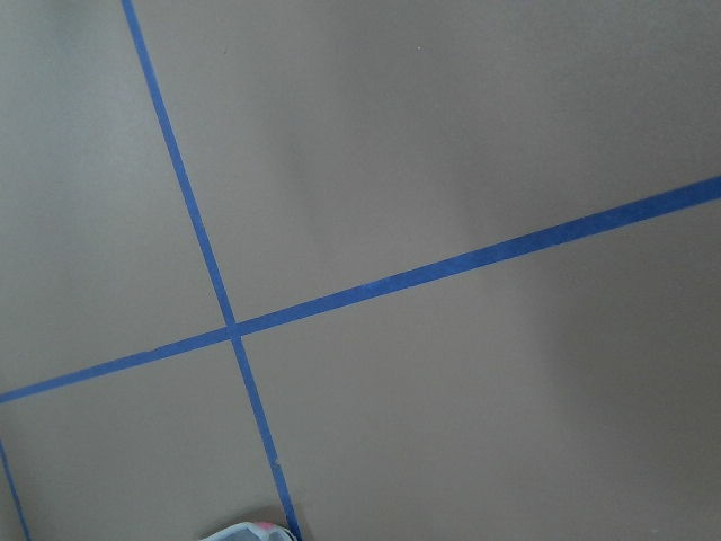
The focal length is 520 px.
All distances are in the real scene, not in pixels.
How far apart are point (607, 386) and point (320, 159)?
0.708 feet

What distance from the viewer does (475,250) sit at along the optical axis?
0.979ft

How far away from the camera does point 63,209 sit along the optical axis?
1.548 feet

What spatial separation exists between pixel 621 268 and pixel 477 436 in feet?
0.423

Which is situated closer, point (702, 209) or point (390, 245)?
point (702, 209)

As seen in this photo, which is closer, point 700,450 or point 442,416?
point 700,450

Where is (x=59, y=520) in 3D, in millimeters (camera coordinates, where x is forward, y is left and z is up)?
(546, 319, -266)

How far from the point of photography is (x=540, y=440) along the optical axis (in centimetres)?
29.6

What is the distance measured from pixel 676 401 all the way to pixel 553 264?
0.091m

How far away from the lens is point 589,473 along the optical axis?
286mm

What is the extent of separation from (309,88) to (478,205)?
13.4 cm

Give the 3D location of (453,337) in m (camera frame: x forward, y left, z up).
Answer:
(0.312, -0.056, -0.041)

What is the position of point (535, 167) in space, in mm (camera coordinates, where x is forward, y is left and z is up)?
(277, -93, 54)

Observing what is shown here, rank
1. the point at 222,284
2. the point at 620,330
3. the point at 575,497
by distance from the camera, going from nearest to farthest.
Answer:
the point at 620,330 → the point at 575,497 → the point at 222,284

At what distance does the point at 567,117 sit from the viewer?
10.50 inches

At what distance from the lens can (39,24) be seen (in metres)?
0.451

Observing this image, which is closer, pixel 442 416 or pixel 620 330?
pixel 620 330

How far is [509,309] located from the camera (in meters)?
0.294

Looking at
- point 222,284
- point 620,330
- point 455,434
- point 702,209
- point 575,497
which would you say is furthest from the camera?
point 222,284

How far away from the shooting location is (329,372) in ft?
1.172

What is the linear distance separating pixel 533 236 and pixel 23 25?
48.0 centimetres

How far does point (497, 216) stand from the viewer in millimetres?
290

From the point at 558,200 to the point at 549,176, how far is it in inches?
0.53
